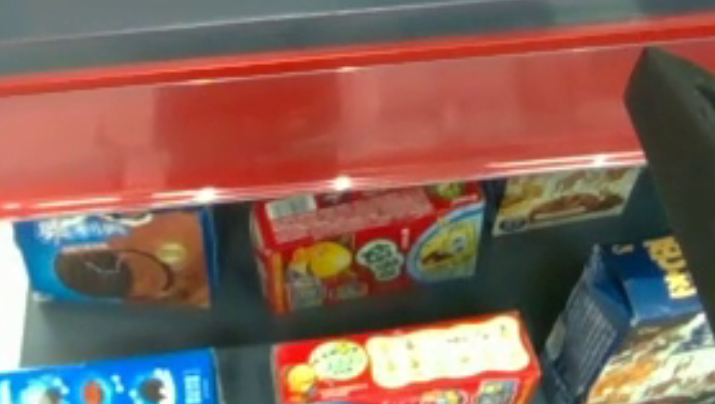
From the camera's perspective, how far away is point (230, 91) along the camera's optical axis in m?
0.201

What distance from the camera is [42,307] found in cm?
54.4

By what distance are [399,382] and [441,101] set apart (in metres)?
0.280

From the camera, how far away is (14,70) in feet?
0.642

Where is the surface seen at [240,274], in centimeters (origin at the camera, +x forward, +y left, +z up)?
(56.4, 8.0, -4.7)

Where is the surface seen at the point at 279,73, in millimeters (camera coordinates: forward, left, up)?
(202, 19, 31)

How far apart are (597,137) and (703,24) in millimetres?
38

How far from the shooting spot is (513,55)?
0.213 metres

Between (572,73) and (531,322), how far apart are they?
367mm

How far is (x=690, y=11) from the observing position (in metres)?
0.226

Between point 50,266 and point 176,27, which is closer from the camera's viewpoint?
point 176,27

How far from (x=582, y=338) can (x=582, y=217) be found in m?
0.143

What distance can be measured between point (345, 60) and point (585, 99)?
6.4 centimetres

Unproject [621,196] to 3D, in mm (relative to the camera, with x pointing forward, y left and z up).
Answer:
(600, -174, 5)

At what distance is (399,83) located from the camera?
0.211 meters

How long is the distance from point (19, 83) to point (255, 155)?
0.200 ft

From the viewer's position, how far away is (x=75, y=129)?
198mm

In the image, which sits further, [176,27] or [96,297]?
[96,297]

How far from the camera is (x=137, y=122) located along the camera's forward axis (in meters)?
0.200

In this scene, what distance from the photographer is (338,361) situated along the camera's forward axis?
47.0 cm
